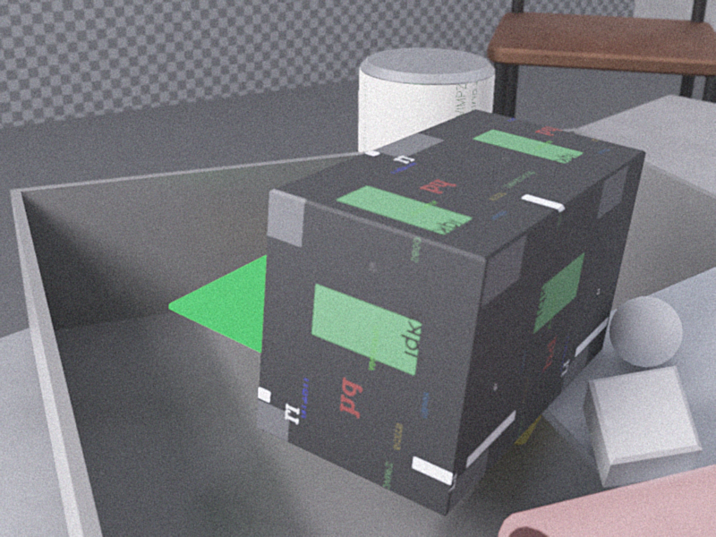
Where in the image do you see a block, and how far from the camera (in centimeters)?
(640,426), 29.1 centimeters

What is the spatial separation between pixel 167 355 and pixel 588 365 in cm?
19.5

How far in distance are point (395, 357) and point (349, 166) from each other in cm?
6.3

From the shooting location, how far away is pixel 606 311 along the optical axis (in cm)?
35.0

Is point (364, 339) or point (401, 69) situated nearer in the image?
point (364, 339)

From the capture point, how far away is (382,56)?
54.0 cm

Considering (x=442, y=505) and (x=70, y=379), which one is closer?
(x=442, y=505)

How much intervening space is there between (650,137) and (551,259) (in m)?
0.552

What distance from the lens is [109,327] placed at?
0.473 m

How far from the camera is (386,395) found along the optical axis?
26.4 cm

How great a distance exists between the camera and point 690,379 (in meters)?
0.343

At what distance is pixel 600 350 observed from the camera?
36.0cm

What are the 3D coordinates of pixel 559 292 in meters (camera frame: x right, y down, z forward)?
(0.061, 0.007, 0.294)

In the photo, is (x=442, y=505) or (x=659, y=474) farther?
(x=659, y=474)

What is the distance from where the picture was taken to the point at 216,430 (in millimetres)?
394

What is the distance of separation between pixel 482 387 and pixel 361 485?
0.117m

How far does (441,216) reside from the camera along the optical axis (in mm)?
257

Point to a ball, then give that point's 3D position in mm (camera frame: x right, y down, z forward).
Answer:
[645,331], at (99, 22, 336)

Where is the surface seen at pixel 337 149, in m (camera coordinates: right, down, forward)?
(-0.057, -0.334, 2.736)
